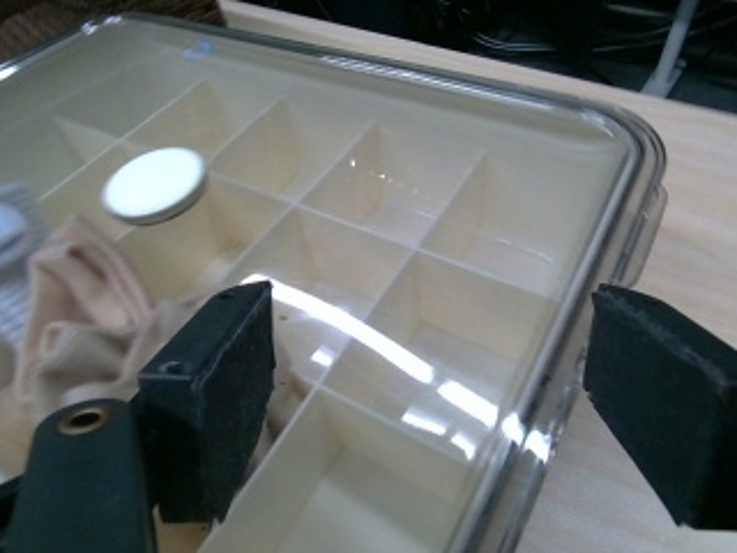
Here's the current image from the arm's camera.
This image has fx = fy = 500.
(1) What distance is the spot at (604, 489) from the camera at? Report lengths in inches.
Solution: 6.9 inches
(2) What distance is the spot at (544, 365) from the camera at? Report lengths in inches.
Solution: 4.9 inches
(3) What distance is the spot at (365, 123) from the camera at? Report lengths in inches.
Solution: 9.5 inches
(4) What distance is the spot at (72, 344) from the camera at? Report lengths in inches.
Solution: 5.6 inches
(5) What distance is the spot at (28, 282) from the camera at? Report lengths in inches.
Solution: 7.1 inches
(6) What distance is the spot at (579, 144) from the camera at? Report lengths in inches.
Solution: 7.5 inches
